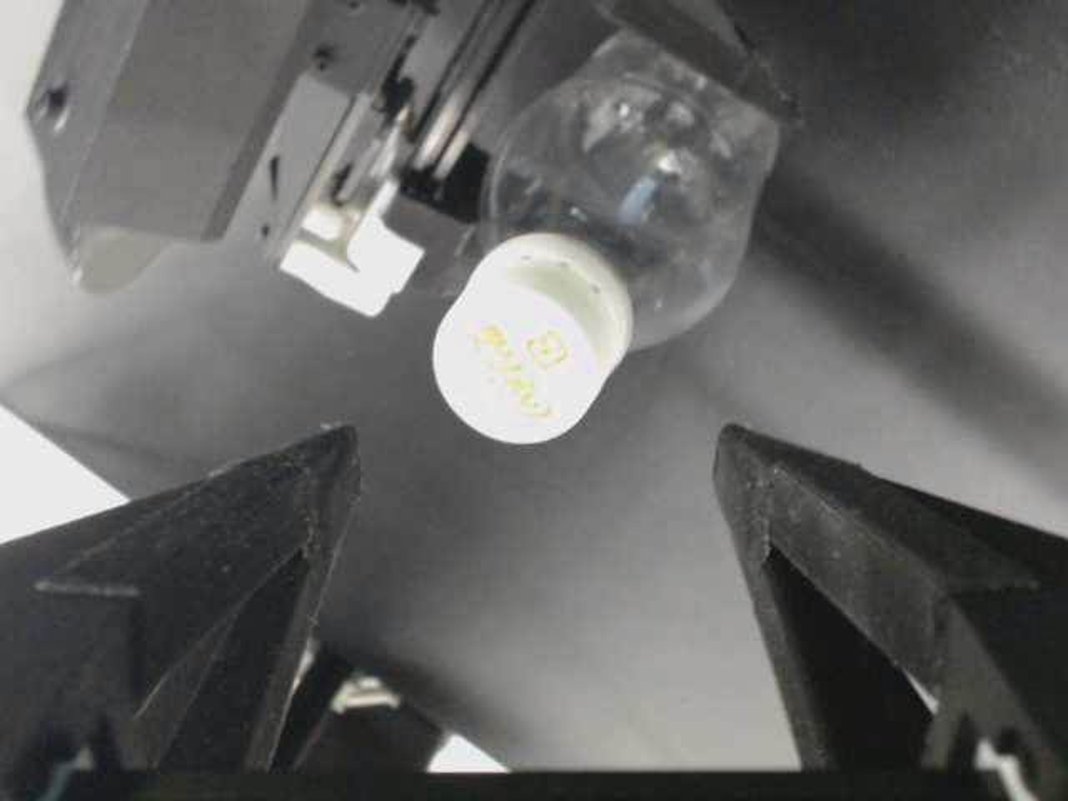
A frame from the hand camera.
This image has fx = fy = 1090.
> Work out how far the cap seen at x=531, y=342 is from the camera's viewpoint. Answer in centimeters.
About 19.4 cm from the camera.
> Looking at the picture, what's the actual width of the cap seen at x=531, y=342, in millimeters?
Somewhere near 31 mm.
